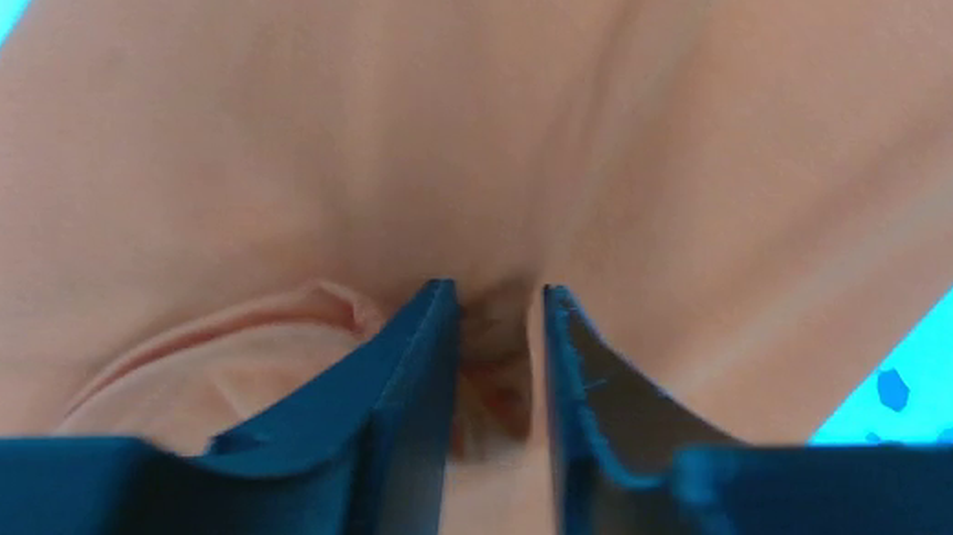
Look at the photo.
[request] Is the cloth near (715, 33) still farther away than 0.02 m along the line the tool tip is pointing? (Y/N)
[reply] Y
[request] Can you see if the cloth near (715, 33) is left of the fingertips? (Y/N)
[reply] N
